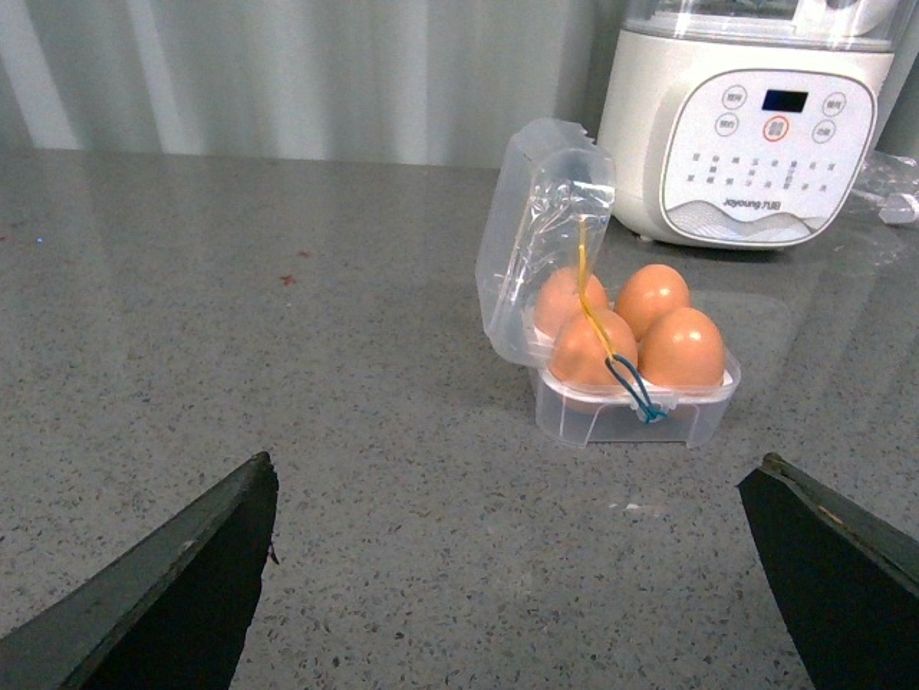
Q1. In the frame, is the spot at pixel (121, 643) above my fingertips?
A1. no

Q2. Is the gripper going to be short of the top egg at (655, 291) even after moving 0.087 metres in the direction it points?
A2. yes

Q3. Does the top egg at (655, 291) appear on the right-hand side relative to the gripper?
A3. yes

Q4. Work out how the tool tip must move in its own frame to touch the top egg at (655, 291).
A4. 0.095 metres to the right, 0.052 metres down, 0.199 metres forward

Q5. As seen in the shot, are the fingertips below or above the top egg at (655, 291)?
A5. below

